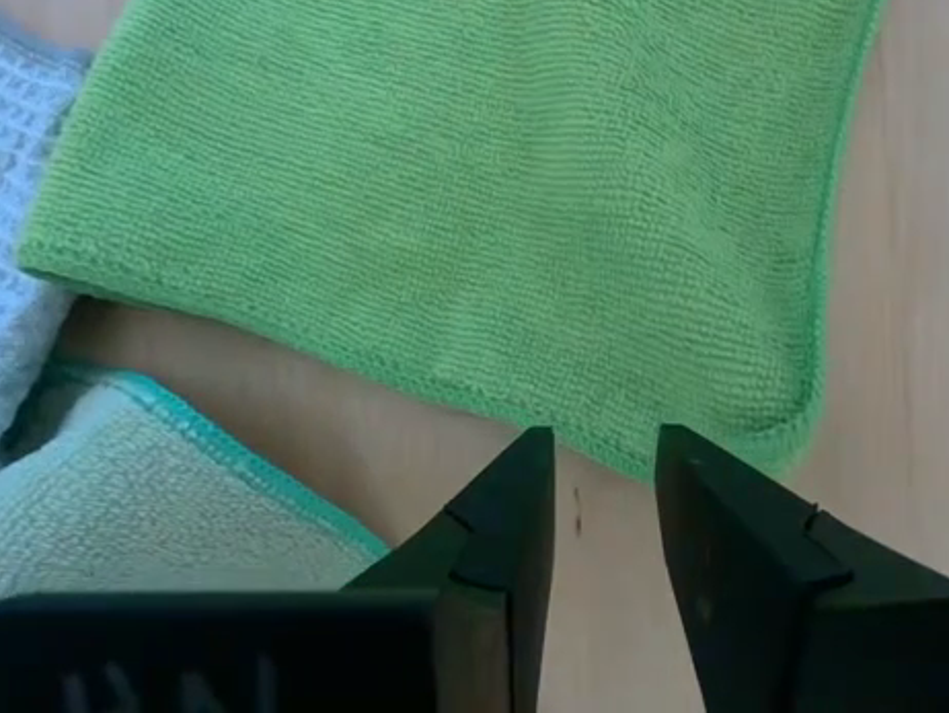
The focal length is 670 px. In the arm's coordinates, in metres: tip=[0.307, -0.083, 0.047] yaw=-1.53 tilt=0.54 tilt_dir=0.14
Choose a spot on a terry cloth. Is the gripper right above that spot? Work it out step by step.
Terry cloth: at (134, 506)
Where the gripper would land: (596, 468)
Gap right in the image: about -0.097 m
Gap up in the image: about -0.008 m
Image right, in the arm's axes = (cos(yaw), sin(yaw)) = (cos(-1.53), sin(-1.53)) = (0.041, -0.999)
Image up, in the arm's axes = (-sin(yaw), cos(yaw)) = (0.999, 0.041)
Move = gap right * image right + gap up * image up = -0.097 * (0.041, -0.999) + (-0.008) * (0.999, 0.041) = (-0.012, 0.097) m
Goal = tip + move = (0.307, -0.083) + (-0.012, 0.097) = (0.295, 0.014) m
Distance to move = sqrt((-0.012)^2 + 0.097^2) = 0.098 m
Lined up (within 0.02 m)? 0.098 >= 0.02, so no
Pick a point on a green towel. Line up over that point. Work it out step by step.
Green towel: at (473, 177)
Where the gripper would land: (596, 468)
Gap right in the image: about -0.030 m
Gap up in the image: about 0.074 m
Image right, in the arm's axes = (cos(yaw), sin(yaw)) = (cos(-1.53), sin(-1.53)) = (0.041, -0.999)
Image up, in the arm's axes = (-sin(yaw), cos(yaw)) = (0.999, 0.041)
Move = gap right * image right + gap up * image up = -0.030 * (0.041, -0.999) + 0.074 * (0.999, 0.041) = (0.073, 0.033) m
Goal = tip + move = (0.307, -0.083) + (0.073, 0.033) = (0.380, -0.050) m
Distance to move = sqrt(0.073^2 + 0.033^2) = 0.080 m
Already lined up (within 0.02 m)? 0.080 >= 0.02, so no
